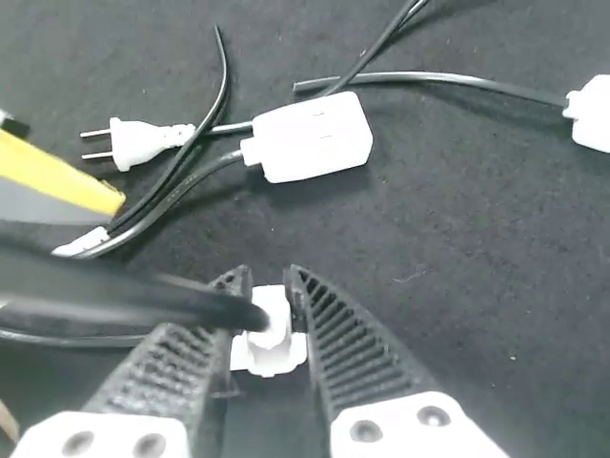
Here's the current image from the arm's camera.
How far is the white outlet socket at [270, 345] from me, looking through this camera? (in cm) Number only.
11.6
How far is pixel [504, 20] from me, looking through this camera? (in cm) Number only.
22.4
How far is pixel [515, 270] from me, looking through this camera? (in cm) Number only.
18.5
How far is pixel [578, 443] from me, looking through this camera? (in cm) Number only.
16.4
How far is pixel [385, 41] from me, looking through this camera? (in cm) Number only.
22.3
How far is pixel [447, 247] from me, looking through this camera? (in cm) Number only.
18.9
